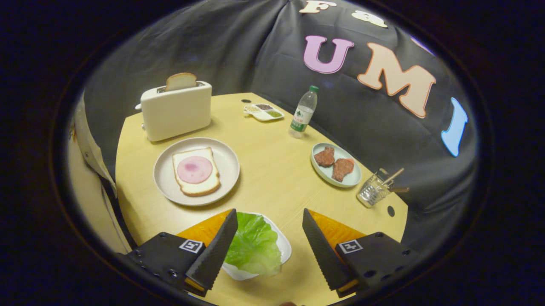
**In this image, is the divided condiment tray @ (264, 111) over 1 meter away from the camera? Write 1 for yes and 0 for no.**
0

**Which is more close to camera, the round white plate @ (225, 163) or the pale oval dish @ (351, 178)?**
round white plate

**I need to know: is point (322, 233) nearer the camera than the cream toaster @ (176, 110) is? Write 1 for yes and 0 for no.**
1

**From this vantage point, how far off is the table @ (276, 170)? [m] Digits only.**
0.385

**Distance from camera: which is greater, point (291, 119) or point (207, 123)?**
point (291, 119)

